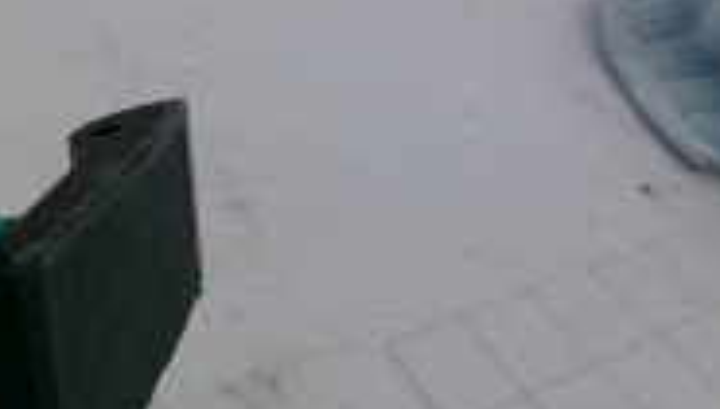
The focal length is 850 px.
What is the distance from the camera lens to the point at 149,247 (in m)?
0.087

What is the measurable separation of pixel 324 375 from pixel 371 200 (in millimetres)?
59

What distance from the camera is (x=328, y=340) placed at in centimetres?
18.5

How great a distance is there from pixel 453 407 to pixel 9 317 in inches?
4.74

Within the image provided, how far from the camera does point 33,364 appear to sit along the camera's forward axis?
6.9 cm

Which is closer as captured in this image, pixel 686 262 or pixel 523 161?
pixel 686 262

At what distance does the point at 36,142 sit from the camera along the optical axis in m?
0.227

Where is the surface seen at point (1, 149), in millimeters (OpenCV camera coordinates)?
(-91, -14, 223)

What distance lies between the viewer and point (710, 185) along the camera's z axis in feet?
0.809

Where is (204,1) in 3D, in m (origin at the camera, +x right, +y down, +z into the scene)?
(-0.055, -0.072, 0.300)

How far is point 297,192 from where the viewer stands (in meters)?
0.223

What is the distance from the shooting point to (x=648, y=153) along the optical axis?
0.841ft

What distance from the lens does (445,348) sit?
0.186 metres

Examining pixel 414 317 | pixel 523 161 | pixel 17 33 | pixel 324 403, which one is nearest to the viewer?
pixel 324 403

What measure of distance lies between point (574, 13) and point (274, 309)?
201 millimetres

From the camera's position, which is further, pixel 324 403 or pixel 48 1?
pixel 48 1

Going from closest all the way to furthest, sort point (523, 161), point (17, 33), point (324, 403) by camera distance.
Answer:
point (324, 403) → point (523, 161) → point (17, 33)

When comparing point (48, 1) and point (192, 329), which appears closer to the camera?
point (192, 329)

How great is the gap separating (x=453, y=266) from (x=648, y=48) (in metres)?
0.143

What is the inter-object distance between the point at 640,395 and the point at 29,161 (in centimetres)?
15.7

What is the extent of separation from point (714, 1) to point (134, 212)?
0.867 feet

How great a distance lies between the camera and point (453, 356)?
185mm

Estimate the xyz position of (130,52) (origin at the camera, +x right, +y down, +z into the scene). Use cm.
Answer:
(-7.2, -4.8, 26.7)
